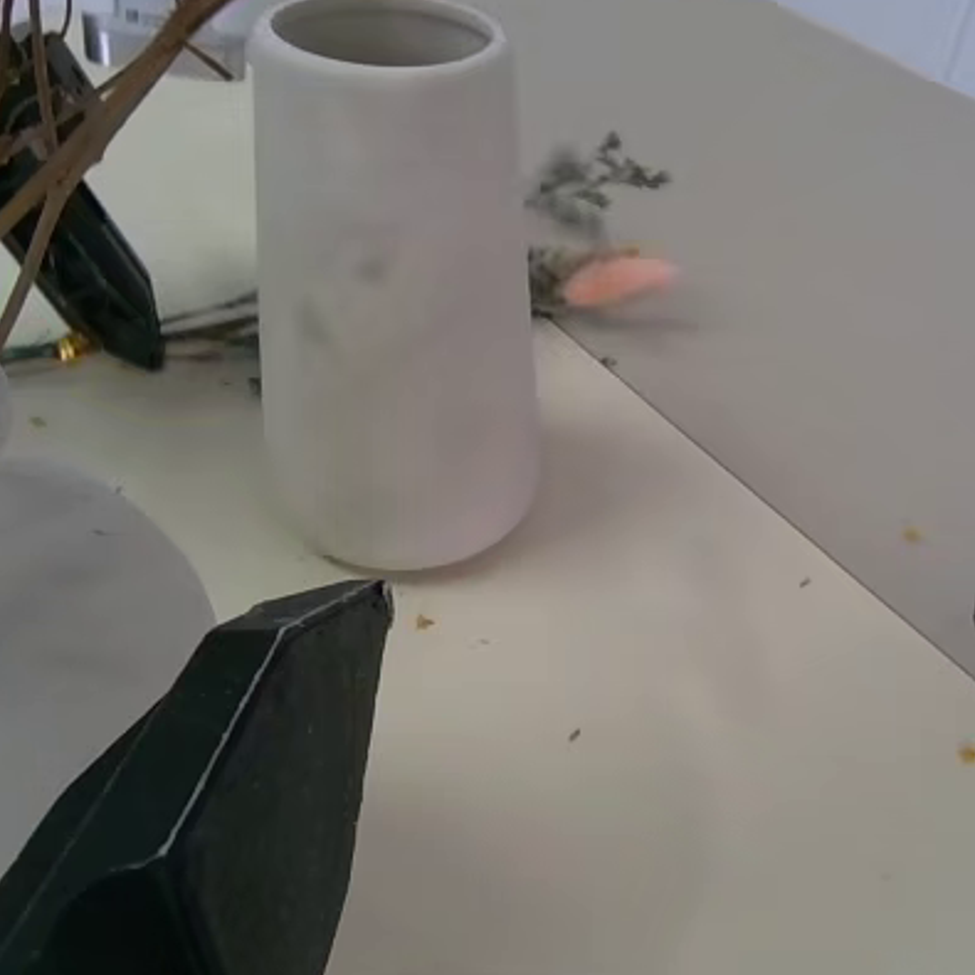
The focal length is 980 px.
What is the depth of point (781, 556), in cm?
32.0
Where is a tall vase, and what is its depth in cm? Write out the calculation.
Position in the image: (391, 238)
Edge pixels: (259, 286), (523, 275)
Size in the image = √((523 - 259)² + (286 - 275)²) = 264 px
True size ≈ 6.5 cm
Depth = focal length × true size / size in the image = 980 × 6.5 / 264 = 24.1 cm
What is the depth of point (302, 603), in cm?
8.9
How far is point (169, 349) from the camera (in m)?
0.345
